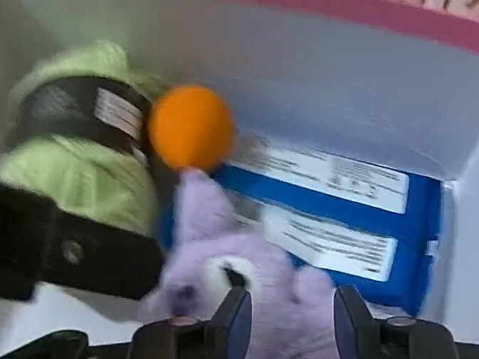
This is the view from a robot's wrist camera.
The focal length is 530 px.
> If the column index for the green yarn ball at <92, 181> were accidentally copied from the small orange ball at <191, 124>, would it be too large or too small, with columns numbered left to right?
too large
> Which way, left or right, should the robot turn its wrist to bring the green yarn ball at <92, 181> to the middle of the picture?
left
